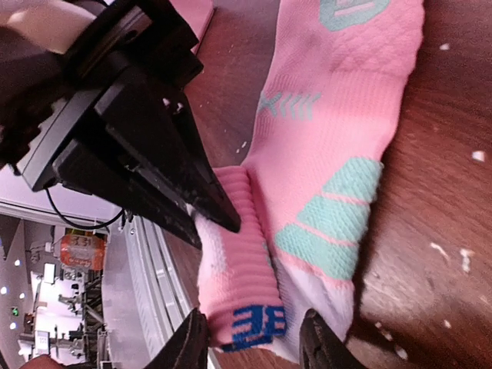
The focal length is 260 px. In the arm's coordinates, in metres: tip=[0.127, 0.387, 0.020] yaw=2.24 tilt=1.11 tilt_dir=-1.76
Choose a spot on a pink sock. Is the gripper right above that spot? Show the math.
Pink sock: pixel (344, 61)
Spot straight below the gripper: (254, 322)
Error right in the picture ≈ 0.049 m
Error up in the picture ≈ 0.099 m
Picture right, in the arm's axes = (cos(yaw), sin(yaw)) = (cos(2.24), sin(2.24)) = (-0.620, 0.784)
Picture up, in the arm's axes = (-sin(yaw), cos(yaw)) = (-0.784, -0.620)
Move = error right × picture right + error up × picture up = 0.049 × (-0.620, 0.784) + 0.099 × (-0.784, -0.620) = (-0.108, -0.023) m
New position = tip + move = (0.127, 0.387) + (-0.108, -0.023) = (0.019, 0.364) m
Length of the move = √((-0.108)² + (-0.023)²) = 0.110 m
Lined up (within 0.02 m)? 0.110 ≥ 0.02, so no
